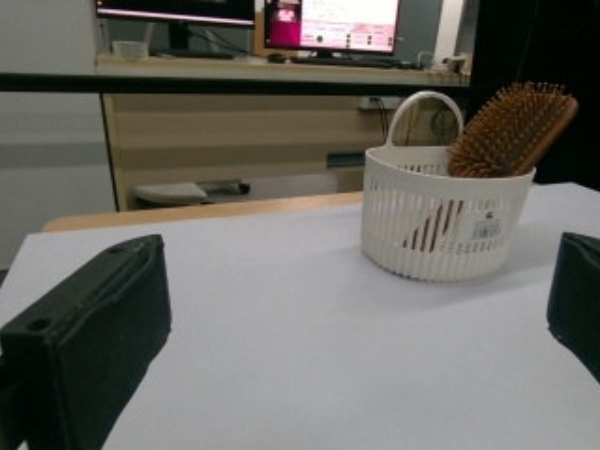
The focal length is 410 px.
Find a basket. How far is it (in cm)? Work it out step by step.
Location: (437, 225)
Edges: (365, 166), (518, 217)
Size in pixels = √((518 − 365)² + (217 − 166)²) = 161 px
True size ≈ 14.3 cm
Depth = focal length × true size ÷ size in pixels = 410 × 14.3 ÷ 161 = 36.4 cm
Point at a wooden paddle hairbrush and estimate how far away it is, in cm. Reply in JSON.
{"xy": [512, 130], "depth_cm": 38.4}
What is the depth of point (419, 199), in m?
0.338
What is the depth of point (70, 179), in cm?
129.2
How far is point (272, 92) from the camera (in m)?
1.162
